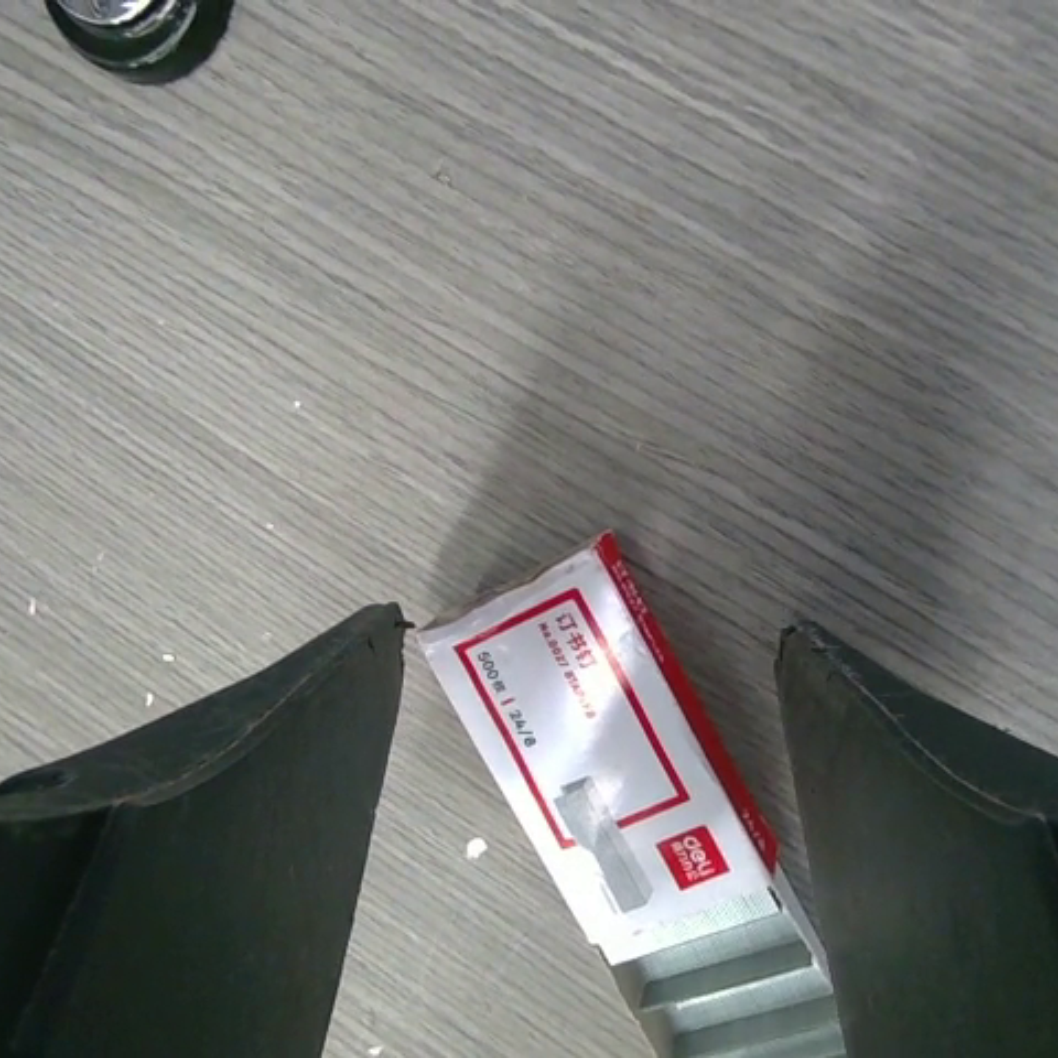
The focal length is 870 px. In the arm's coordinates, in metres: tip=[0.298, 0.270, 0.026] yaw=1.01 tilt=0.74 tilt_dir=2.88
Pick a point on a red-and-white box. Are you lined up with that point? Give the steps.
Red-and-white box: at (571, 695)
Spot straight below the gripper: (587, 631)
Gap right in the image: about -0.003 m
Gap up in the image: about -0.012 m
Image right, in the arm's axes = (cos(yaw), sin(yaw)) = (cos(1.01), sin(1.01)) = (0.532, 0.847)
Image up, in the arm's axes = (-sin(yaw), cos(yaw)) = (-0.847, 0.532)
Move = gap right * image right + gap up * image up = -0.003 * (0.532, 0.847) + (-0.012) * (-0.847, 0.532) = (0.009, -0.009) m
Target = tip + move = (0.298, 0.270) + (0.009, -0.009) = (0.307, 0.261) m
Distance to move = sqrt(0.009^2 + (-0.009)^2) = 0.013 m
Lined up (within 0.02 m)? 0.013 < 0.02, so yes
